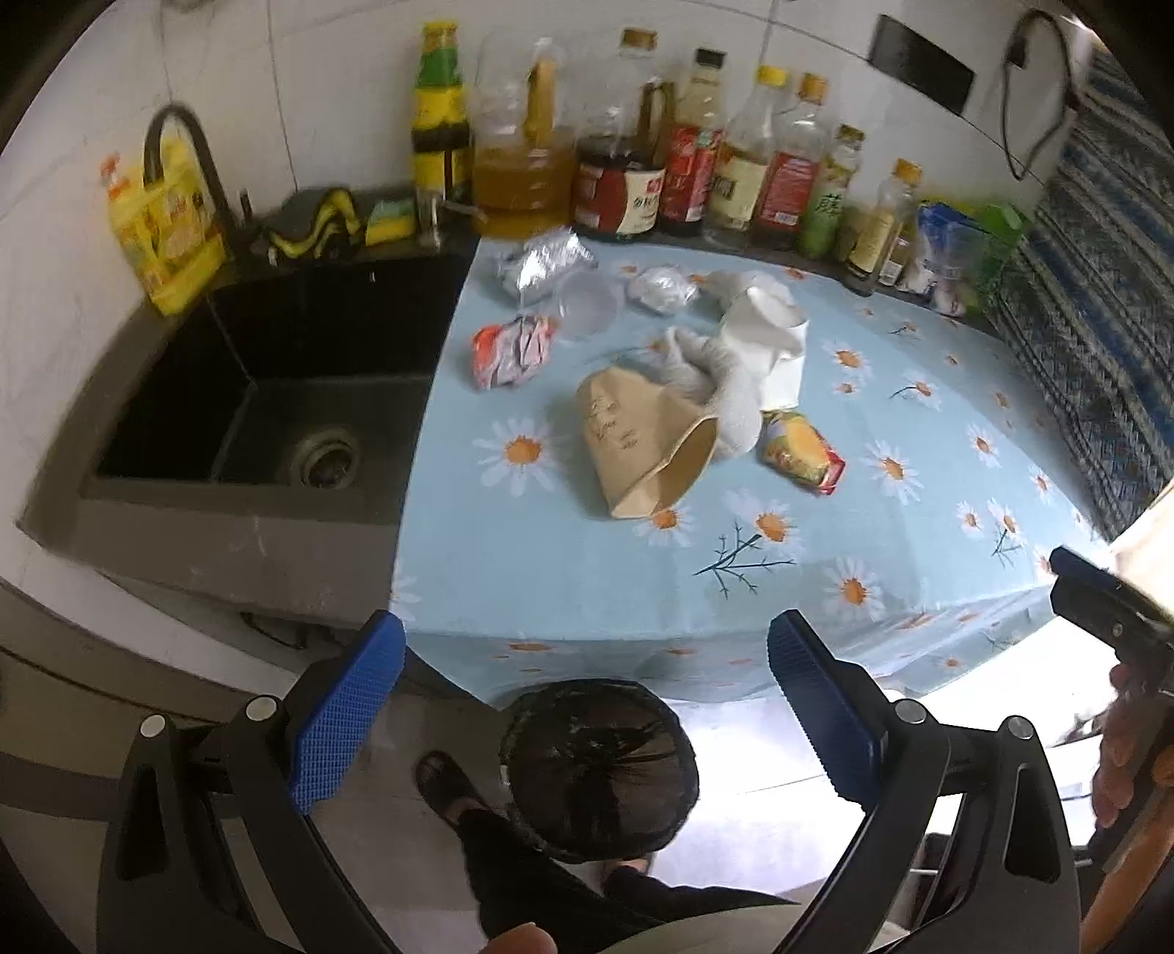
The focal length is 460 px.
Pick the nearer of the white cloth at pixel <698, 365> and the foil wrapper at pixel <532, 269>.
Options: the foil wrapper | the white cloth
the white cloth
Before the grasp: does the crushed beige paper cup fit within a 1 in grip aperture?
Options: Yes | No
No
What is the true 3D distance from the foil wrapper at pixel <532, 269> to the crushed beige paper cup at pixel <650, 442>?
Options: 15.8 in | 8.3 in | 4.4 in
8.3 in
